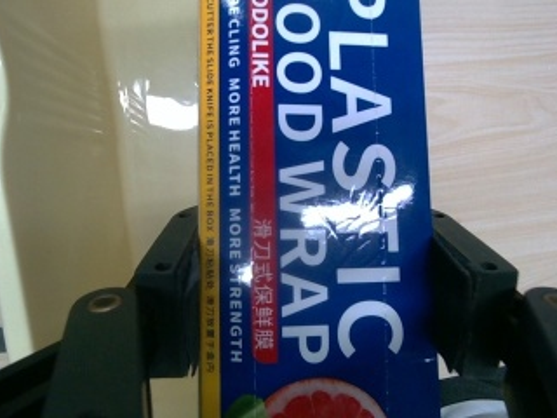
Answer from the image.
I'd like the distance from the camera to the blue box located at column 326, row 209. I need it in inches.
3 in
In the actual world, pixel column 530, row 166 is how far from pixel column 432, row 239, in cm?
33 cm
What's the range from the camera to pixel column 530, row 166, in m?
0.35 m
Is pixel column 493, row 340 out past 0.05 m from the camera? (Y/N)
Y
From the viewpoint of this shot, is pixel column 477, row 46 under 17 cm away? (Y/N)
N
